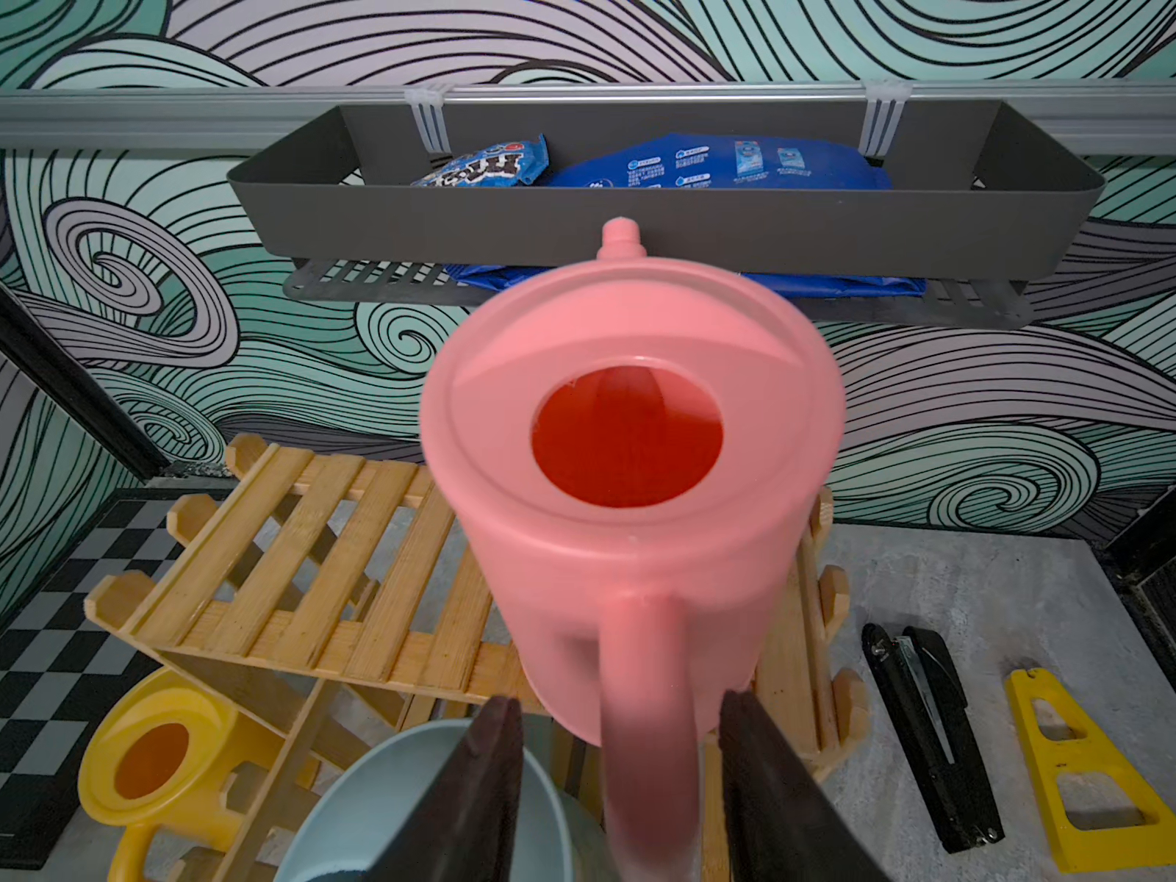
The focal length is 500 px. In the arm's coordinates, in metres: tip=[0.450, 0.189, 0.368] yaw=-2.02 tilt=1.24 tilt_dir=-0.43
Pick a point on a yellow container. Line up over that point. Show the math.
Yellow container: at (174, 736)
Going straight down, the gripper lands at: (614, 718)
Gap right in the picture ~ -0.314 m
Gap up in the picture ~ 0.066 m, after correcting for the viewing angle (in raw pixels, the point is below the landing spot)
Picture right, in the arm's axes = (cos(yaw), sin(yaw)) = (cos(-2.02), sin(-2.02)) = (-0.434, -0.901)
Picture up, in the arm's axes = (-sin(yaw), cos(yaw)) = (0.901, -0.434)
Move = gap right * picture right + gap up * picture up = -0.314 * (-0.434, -0.901) + 0.066 * (0.901, -0.434) = (0.196, 0.254) m
Goal = tip + move = (0.450, 0.189) + (0.196, 0.254) = (0.646, 0.443) m
Distance to move = sqrt(0.196**2 + 0.254**2) = 0.321 m
Lined up before the move (within 0.02 m)? 0.321 >= 0.02, so no
